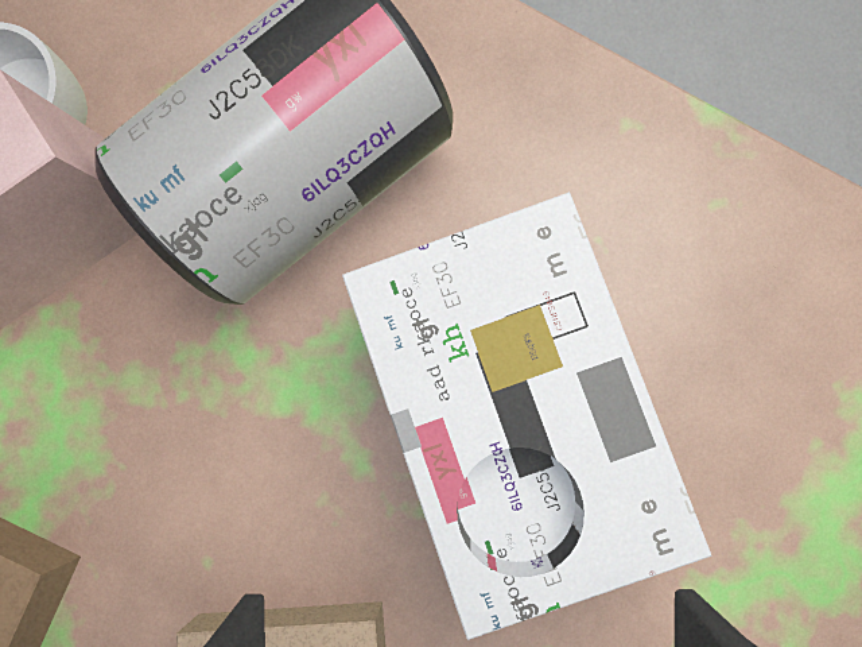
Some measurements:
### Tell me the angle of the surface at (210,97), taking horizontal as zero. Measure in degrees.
13

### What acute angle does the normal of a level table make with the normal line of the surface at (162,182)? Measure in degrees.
8

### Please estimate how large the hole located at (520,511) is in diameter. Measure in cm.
4

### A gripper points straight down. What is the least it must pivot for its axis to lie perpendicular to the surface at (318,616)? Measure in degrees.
90

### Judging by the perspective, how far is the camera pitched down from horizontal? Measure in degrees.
84

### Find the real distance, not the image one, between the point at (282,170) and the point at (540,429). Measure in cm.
12

